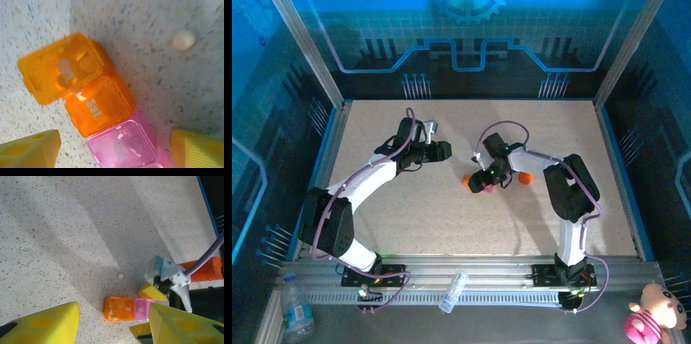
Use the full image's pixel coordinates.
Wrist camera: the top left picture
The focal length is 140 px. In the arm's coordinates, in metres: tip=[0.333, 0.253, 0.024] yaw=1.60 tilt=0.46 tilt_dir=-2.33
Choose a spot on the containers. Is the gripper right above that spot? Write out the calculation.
Containers: pixel (98, 105)
Where the gripper would land: (114, 136)
Gap right in the image ≈ -0.006 m
Gap up in the image ≈ 0.024 m
Image right, in the arm's axes = (cos(yaw), sin(yaw)) = (cos(1.60), sin(1.60)) = (-0.029, 1.000)
Image up, in the arm's axes = (-sin(yaw), cos(yaw)) = (-1.000, -0.029)
Move = gap right × image right + gap up × image up = -0.006 × (-0.029, 1.000) + 0.024 × (-1.000, -0.029) = (-0.024, -0.007) m
Target = tip + move = (0.333, 0.253) + (-0.024, -0.007) = (0.309, 0.246) m
Length of the move = √((-0.024)² + (-0.007)²) = 0.025 m
Lined up (within 0.02 m)? 0.025 ≥ 0.02, so no
